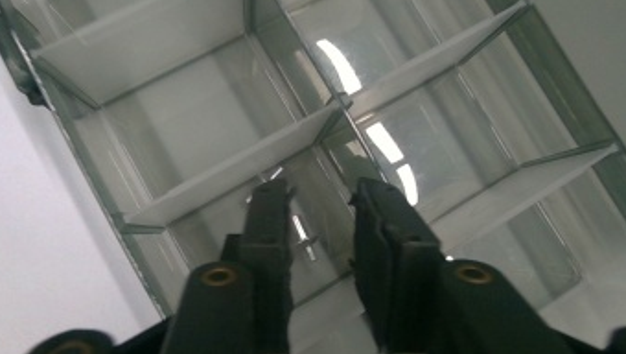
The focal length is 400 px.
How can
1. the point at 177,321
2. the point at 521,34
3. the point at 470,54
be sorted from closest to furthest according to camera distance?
the point at 177,321 < the point at 521,34 < the point at 470,54

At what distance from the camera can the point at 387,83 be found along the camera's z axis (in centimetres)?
11.6

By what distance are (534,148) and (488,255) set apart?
46 millimetres

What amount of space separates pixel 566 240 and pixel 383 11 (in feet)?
0.37

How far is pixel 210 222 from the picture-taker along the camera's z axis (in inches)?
5.42

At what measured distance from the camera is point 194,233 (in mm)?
137

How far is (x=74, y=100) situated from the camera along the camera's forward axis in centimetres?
12.2

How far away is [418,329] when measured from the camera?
75mm

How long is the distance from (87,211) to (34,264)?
0.081ft

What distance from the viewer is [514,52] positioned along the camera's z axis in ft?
0.54

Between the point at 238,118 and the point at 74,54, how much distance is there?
2.21 inches

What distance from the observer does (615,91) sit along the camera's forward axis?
16.9cm

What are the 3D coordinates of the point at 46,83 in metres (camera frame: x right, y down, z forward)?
(-0.069, -0.024, 0.099)

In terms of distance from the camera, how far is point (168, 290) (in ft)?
0.44

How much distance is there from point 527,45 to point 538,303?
3.66 inches

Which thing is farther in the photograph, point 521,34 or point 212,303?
point 521,34

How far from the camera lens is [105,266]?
132mm

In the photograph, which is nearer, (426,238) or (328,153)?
(426,238)

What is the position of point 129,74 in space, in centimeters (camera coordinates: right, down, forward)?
(-6.1, -3.4, 13.0)

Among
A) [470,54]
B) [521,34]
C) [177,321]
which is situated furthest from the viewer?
[470,54]

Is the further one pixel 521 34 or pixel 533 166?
pixel 533 166

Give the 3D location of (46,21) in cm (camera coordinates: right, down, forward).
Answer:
(-9.6, -5.6, 13.9)

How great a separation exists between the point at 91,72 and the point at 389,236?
0.326 ft
